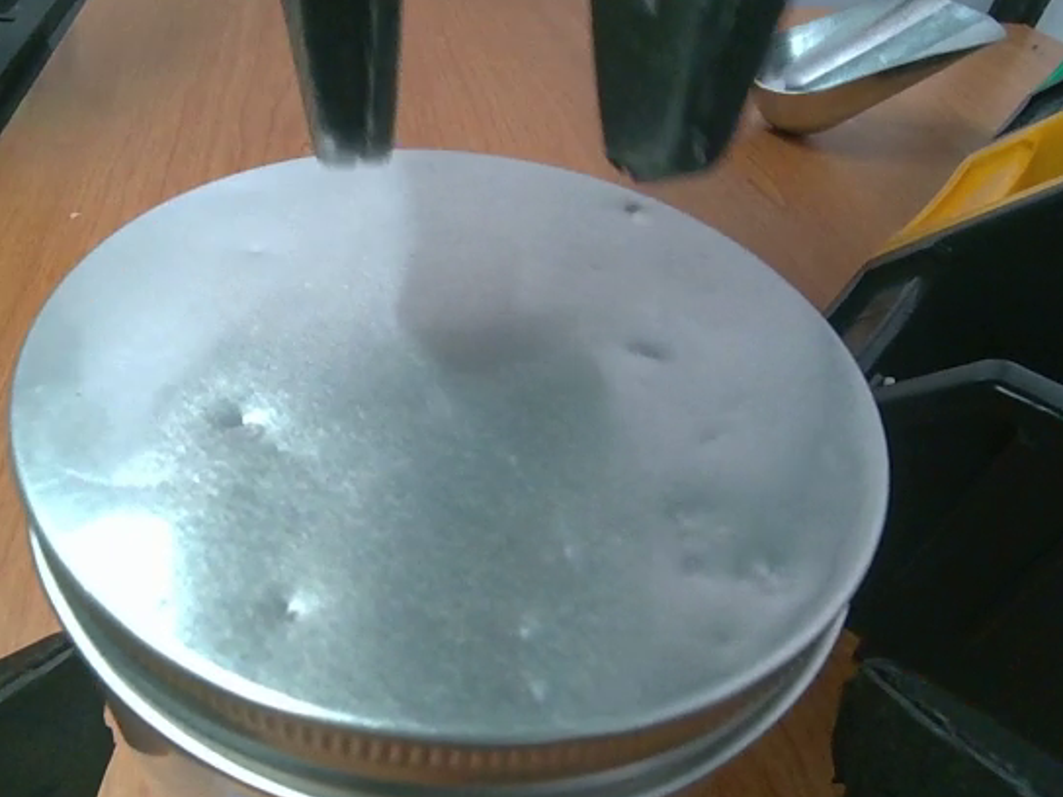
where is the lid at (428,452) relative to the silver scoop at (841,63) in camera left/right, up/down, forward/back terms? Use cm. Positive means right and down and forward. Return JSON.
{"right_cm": -18.9, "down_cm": 18.1, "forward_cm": -31.1}
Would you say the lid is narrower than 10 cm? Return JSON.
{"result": true}
